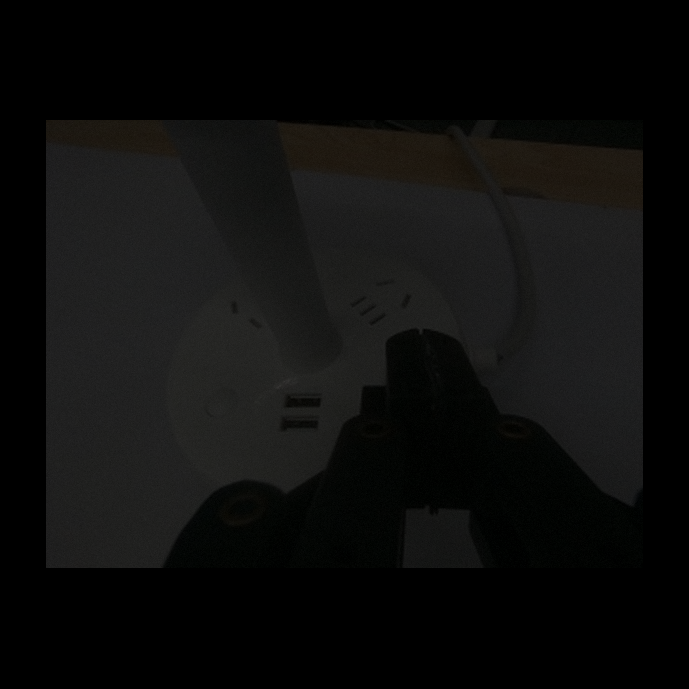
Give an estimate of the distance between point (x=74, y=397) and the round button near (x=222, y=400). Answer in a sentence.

It's about 97 mm.

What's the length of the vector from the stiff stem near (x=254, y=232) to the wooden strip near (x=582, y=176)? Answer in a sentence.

My estimate is 273 mm.

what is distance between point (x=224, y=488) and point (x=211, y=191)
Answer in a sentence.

The distance is about 68 mm.

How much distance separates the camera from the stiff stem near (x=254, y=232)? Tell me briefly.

Roughly 105 mm from the viewpoint.

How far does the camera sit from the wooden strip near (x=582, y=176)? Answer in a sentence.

The camera is 274 mm from the wooden strip near (x=582, y=176).

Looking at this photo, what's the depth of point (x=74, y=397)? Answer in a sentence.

I'd say 202 mm.

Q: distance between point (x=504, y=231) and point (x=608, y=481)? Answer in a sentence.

I get 142 mm.

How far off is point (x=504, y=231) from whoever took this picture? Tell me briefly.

Looks like 224 mm.

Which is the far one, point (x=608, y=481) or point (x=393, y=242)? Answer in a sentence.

My answer is point (x=393, y=242).

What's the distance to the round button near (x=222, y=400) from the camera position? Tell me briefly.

Somewhere near 152 mm.

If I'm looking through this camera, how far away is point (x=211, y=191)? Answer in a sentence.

I'd estimate 97 mm.

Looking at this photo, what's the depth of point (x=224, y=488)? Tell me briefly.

Close to 62 mm.

